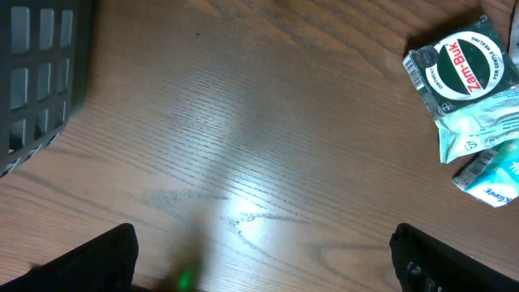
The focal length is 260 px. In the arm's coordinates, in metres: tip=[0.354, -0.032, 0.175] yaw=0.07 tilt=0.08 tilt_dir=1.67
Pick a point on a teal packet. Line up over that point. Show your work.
Teal packet: pixel (487, 179)
Going straight down, the gripper lands at: (261, 113)
Offset right in the image ≈ 0.226 m
Offset up in the image ≈ -0.055 m
Image right, in the arm's axes = (cos(yaw), sin(yaw)) = (cos(0.07), sin(0.07)) = (0.998, 0.070)
Image up, in the arm's axes = (-sin(yaw), cos(yaw)) = (-0.070, 0.998)
Move = offset right × image right + offset up × image up = 0.226 × (0.998, 0.070) + (-0.055) × (-0.070, 0.998) = (0.229, -0.039) m
Goal = tip + move = (0.354, -0.032) + (0.229, -0.039) = (0.583, -0.071) m
Distance to move = √(0.229² + (-0.039)²) = 0.232 m
Already lined up (within 0.02 m)? 0.232 ≥ 0.02, so no
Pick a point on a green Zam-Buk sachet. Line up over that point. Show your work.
Green Zam-Buk sachet: pixel (462, 70)
Going straight down, the gripper lands at: (261, 113)
Offset right in the image ≈ 0.165 m
Offset up in the image ≈ 0.049 m
Image right, in the arm's axes = (cos(yaw), sin(yaw)) = (cos(0.07), sin(0.07)) = (0.998, 0.070)
Image up, in the arm's axes = (-sin(yaw), cos(yaw)) = (-0.070, 0.998)
Move = offset right × image right + offset up × image up = 0.165 × (0.998, 0.070) + 0.049 × (-0.070, 0.998) = (0.161, 0.060) m
Goal = tip + move = (0.354, -0.032) + (0.161, 0.060) = (0.515, 0.028) m
Distance to move = √(0.161² + 0.060²) = 0.172 m
Already lined up (within 0.02 m)? 0.172 ≥ 0.02, so no
